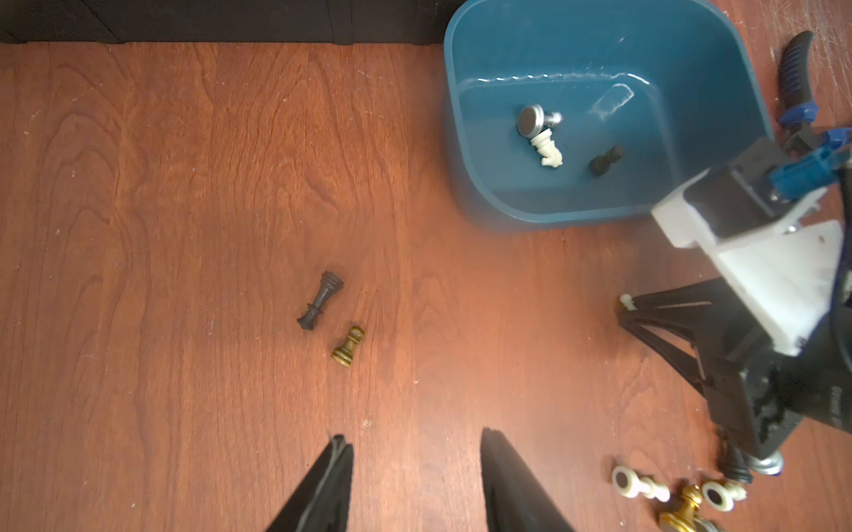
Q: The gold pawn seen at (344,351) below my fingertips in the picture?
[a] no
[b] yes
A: a
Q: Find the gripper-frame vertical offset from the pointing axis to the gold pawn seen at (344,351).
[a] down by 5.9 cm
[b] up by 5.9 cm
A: a
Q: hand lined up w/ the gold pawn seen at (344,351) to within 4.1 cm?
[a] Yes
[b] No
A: b
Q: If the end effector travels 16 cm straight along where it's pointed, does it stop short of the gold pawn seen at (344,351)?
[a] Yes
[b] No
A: b
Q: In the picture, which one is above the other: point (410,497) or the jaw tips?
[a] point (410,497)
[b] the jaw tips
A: b
